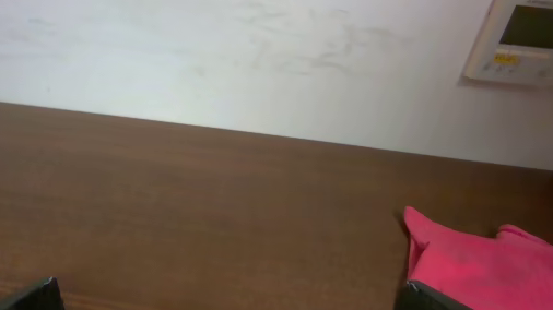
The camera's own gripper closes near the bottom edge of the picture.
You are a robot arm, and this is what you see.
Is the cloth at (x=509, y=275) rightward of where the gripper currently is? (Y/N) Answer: Y
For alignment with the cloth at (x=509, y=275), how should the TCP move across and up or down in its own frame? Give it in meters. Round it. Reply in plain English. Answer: The in-plane displacement from the gripper axis to the cloth at (x=509, y=275) amounts to 0.28 meters right and 0.18 meters down.
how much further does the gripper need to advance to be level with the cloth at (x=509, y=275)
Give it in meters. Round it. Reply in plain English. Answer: Along the gripper's pointing direction, the cloth at (x=509, y=275) lies ahead of the fingertips by 0.21 meters.
